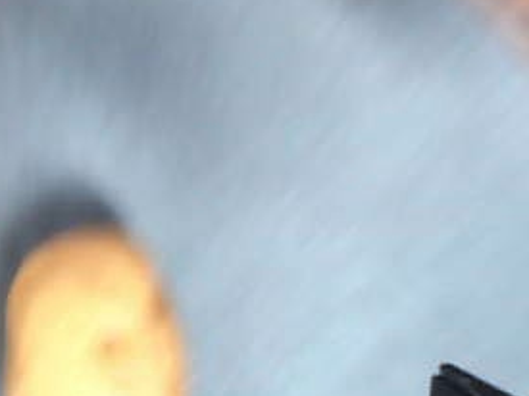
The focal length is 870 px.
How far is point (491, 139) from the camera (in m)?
0.316
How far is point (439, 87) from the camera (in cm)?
31.5
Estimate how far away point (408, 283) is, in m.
0.312
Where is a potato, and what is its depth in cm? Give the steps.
Pixel: (95, 385)
Opposite edges: (4, 379), (185, 375)
Apparent size = √((185 − 4)² + (379 − 375)²) = 181 px
Actual size ≈ 5.4 cm
Distance from the camera = focal length × actual size / apparent size = 870 × 5.4 / 181 = 26.0 cm
